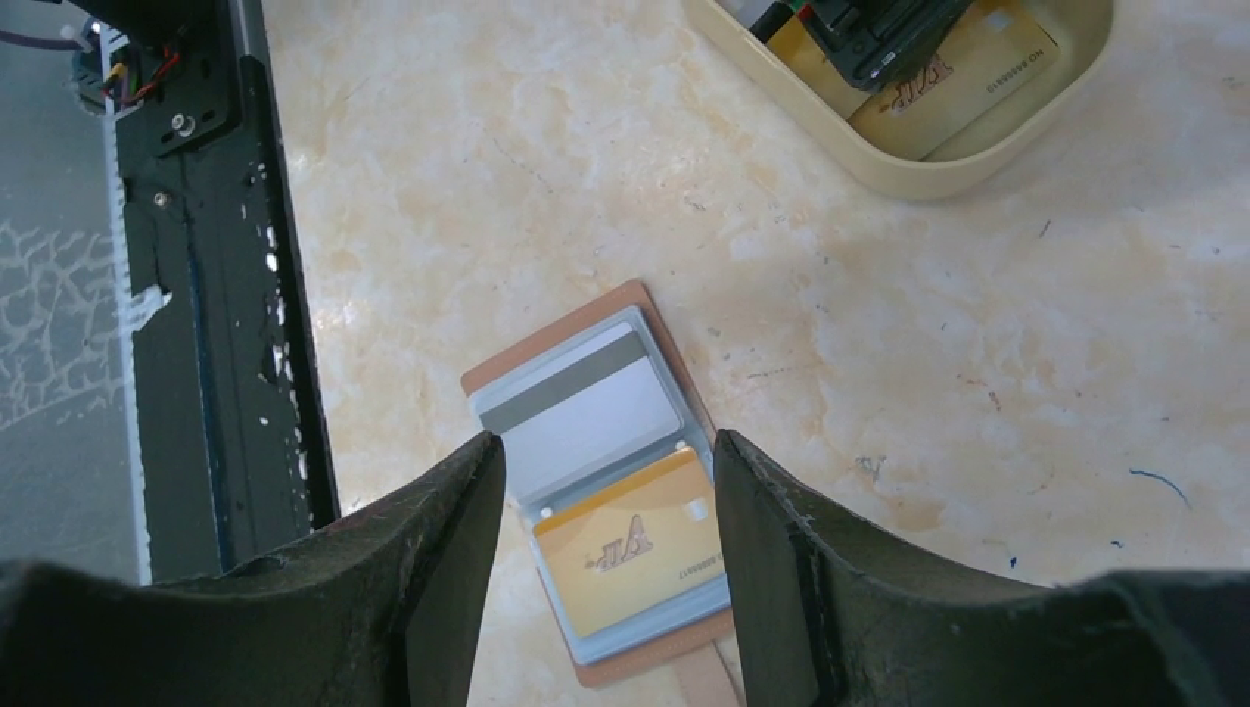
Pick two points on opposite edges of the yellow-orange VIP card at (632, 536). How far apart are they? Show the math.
True size ≈ 5.3 cm
Edge pixels: (610, 487), (662, 601)
Size in pixels = √((662 - 610)² + (601 - 487)²) = 125 px
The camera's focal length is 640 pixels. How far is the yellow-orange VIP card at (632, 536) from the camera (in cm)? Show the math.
Depth = focal length · true size / size in pixels = 640 · 5.3 / 125 = 27.1 cm
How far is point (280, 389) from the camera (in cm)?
36.3
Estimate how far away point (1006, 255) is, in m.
0.257
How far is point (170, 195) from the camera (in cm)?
40.6
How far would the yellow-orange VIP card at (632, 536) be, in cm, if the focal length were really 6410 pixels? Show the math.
Depth = focal length · true size / size in pixels = 6410 · 5.3 / 125 = 271.8 cm
